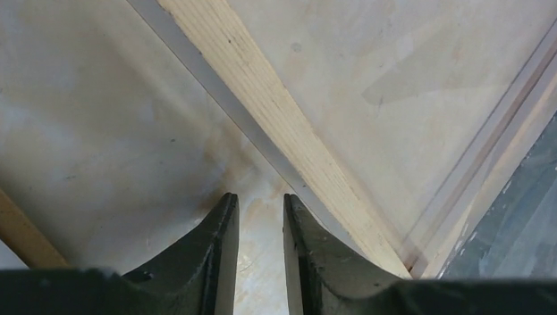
So is the spot at pixel column 78, row 216 further from the camera than 7.2 cm, would you say?
yes
How far is the spot at pixel column 509, row 160 from where the picture was taken? Report lengths in centimetres.
36.4 cm
How far away from the viewer does the spot at pixel column 287, row 136 sit? Report lengths in centimetres.
13.1 cm
